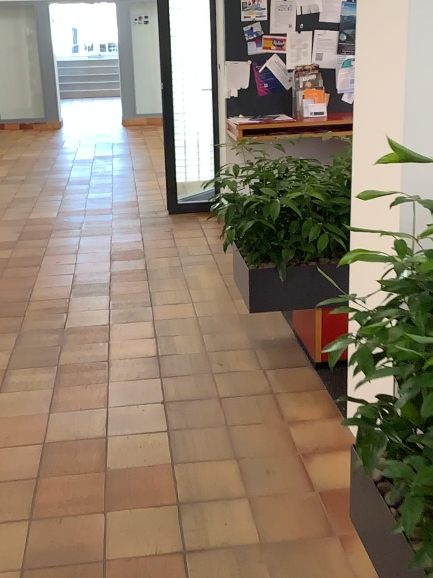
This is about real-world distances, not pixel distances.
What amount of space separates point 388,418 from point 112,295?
10.3 ft

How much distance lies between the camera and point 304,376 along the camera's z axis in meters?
3.54

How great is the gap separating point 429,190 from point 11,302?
3.17 meters

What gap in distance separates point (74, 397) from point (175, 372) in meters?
0.51

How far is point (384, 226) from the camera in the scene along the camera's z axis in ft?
6.10

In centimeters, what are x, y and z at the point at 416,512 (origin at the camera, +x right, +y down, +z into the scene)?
(41, 45, 158)

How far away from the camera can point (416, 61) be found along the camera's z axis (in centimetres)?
221

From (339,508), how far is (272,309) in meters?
1.11

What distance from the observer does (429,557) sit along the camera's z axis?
1562mm

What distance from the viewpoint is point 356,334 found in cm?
184

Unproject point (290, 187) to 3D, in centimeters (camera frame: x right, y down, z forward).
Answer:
(33, -45, 331)

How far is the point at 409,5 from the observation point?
2.18m

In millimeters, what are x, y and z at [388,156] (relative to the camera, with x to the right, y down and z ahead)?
(380, -294, 1640)

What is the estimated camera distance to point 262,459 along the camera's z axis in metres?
2.93

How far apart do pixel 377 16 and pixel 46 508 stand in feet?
6.57

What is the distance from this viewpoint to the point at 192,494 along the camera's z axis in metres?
2.73

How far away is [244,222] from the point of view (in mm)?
3446
